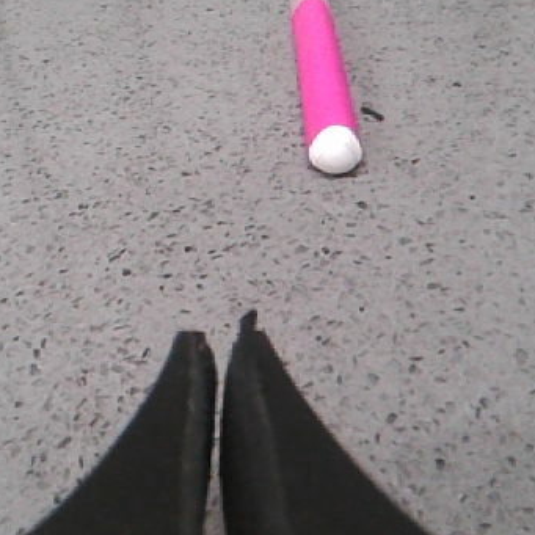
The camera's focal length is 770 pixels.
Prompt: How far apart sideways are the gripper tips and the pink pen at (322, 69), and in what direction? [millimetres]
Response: 37 millimetres right or so.

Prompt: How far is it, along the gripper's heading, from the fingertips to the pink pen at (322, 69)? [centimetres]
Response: That'd be 15.5 centimetres.

